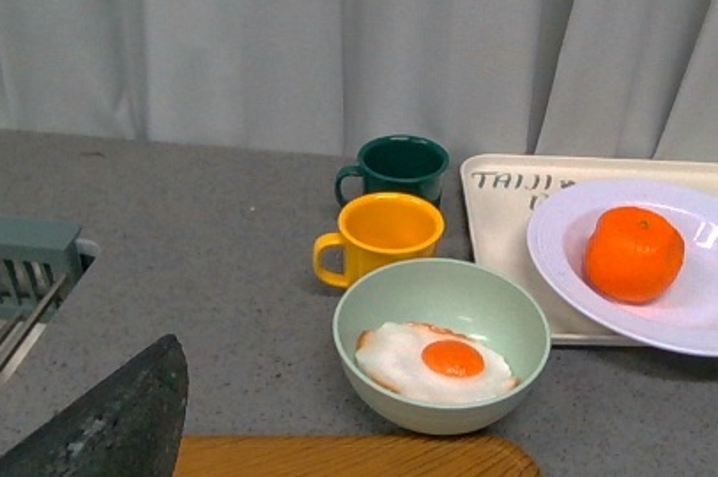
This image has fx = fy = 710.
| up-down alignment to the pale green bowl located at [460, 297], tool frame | Down: 22.0 centimeters. |
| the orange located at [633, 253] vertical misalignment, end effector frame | Down: 20.7 centimeters. |
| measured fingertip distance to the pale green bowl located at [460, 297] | 39.4 centimeters. |
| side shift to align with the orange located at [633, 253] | Right: 15.5 centimeters. |
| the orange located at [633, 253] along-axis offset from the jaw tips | 36.5 centimeters. |
